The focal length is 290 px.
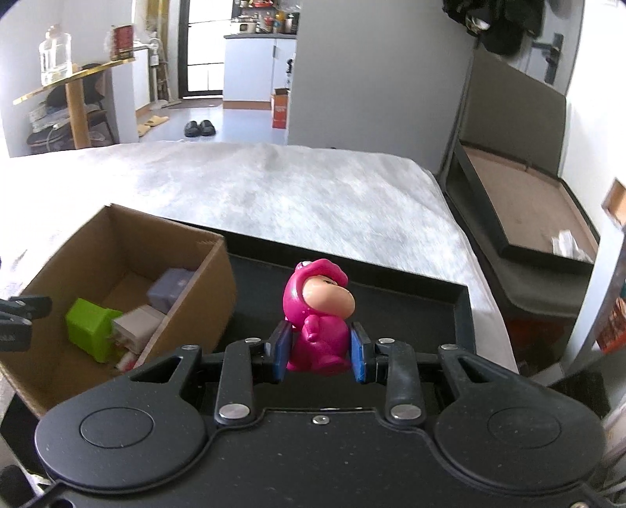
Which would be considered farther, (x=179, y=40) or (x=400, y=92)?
(x=179, y=40)

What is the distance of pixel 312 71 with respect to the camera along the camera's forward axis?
4.030ft

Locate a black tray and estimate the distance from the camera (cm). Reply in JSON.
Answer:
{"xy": [411, 309], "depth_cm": 30.5}

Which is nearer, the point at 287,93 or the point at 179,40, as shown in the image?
the point at 287,93

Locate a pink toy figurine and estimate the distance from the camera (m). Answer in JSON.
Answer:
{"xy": [317, 317], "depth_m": 0.127}

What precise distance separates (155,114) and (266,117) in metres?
1.154

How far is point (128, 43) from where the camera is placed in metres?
0.665

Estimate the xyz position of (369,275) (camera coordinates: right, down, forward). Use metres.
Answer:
(0.052, 0.021, 0.314)

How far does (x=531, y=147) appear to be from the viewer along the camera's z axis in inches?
24.15

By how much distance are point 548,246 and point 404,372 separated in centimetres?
58.5

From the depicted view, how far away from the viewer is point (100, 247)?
233mm

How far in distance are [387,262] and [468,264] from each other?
0.387ft

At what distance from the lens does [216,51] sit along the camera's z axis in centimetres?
233.1

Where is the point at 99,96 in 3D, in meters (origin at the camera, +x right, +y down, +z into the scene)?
(-1.226, -0.883, 1.068)

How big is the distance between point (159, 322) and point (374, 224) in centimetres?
32.2

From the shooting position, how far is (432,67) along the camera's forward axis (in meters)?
1.170

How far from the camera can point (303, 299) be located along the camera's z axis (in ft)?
0.433

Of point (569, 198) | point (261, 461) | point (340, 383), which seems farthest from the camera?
point (569, 198)

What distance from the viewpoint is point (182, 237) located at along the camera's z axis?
0.751ft

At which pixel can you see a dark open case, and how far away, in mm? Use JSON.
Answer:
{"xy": [528, 219], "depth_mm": 502}

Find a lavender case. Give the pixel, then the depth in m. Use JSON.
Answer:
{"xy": [172, 289], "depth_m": 0.229}

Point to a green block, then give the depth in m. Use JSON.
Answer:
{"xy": [90, 328], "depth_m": 0.180}

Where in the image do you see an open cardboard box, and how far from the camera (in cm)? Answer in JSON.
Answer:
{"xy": [196, 297], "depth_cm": 18.7}
